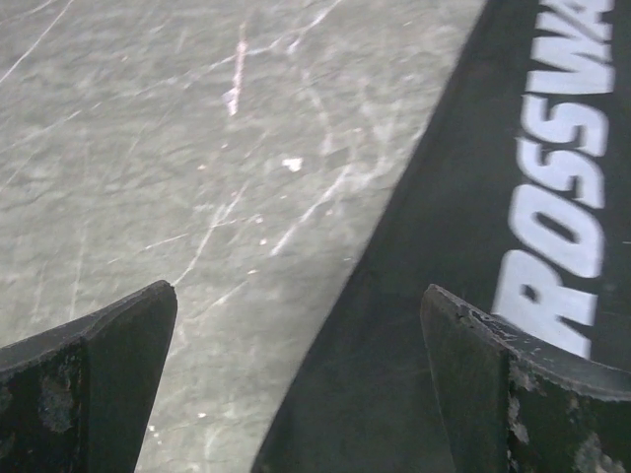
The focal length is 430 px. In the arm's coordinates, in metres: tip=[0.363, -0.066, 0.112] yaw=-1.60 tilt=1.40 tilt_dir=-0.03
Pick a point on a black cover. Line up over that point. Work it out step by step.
Black cover: pixel (612, 285)
Going straight down, the gripper lands at: (304, 356)
Gap right in the image ≈ 0.160 m
Gap up in the image ≈ 0.030 m
Image right, in the arm's axes = (cos(yaw), sin(yaw)) = (cos(-1.60), sin(-1.60)) = (-0.029, -1.000)
Image up, in the arm's axes = (-sin(yaw), cos(yaw)) = (1.000, -0.029)
Move = gap right × image right + gap up × image up = 0.160 × (-0.029, -1.000) + 0.030 × (1.000, -0.029) = (0.025, -0.161) m
Goal = tip + move = (0.363, -0.066) + (0.025, -0.161) = (0.388, -0.227) m
Length of the move = √(0.025² + (-0.161)²) = 0.163 m
Lined up already (within 0.02 m)? 0.163 ≥ 0.02, so no
